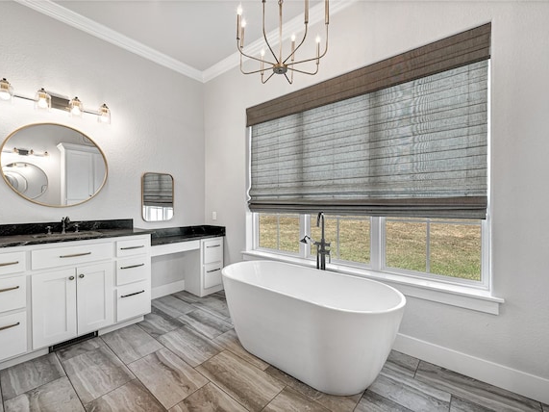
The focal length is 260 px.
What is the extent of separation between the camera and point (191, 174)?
3.58 meters

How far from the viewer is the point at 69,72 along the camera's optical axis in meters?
2.50

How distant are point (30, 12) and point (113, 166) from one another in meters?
1.50

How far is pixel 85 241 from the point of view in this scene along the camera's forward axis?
2.14 m

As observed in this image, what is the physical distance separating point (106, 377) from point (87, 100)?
258cm

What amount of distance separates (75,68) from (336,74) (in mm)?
2611

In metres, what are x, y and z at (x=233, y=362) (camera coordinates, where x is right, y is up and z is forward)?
(-0.32, -1.17, 1.93)

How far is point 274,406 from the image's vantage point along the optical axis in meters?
1.53

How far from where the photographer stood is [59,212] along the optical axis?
2.45 meters

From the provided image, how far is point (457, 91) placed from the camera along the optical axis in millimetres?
1869

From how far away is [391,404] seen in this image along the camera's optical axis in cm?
157

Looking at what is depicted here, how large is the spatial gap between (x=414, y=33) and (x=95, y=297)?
3.40 meters

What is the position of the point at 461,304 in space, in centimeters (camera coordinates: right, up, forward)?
(129, -69, 185)

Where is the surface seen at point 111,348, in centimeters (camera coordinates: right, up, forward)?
(-136, -118, 208)

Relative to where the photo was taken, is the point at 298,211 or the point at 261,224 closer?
the point at 298,211

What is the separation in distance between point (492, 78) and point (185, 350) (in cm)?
298

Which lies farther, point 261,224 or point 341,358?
point 261,224

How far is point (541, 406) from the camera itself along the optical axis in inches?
63.2

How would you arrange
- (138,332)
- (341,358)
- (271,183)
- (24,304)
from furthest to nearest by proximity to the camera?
(271,183) → (138,332) → (24,304) → (341,358)

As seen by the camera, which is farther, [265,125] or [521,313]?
[265,125]

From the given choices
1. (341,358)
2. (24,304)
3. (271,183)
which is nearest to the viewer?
(341,358)

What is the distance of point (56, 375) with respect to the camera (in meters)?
1.74

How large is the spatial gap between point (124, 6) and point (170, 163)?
1635 mm
